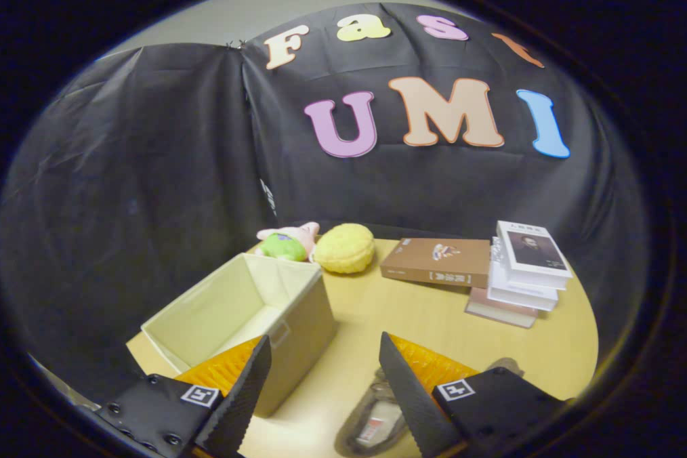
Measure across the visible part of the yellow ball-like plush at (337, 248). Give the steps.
True size ≈ 15.3 cm
Edge pixels: (314, 248), (374, 248)
Apparent size = 374 − 314 = 60 px
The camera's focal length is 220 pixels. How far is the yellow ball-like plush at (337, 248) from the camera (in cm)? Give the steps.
Distance from the camera = focal length × true size / apparent size = 220 × 15.3 / 60 = 56.1 cm
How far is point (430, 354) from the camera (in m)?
0.10
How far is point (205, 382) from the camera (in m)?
0.07
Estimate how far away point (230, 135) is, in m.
0.78
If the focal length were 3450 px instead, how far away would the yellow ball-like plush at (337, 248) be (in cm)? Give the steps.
Distance from the camera = focal length × true size / apparent size = 3450 × 15.3 / 60 = 879.8 cm
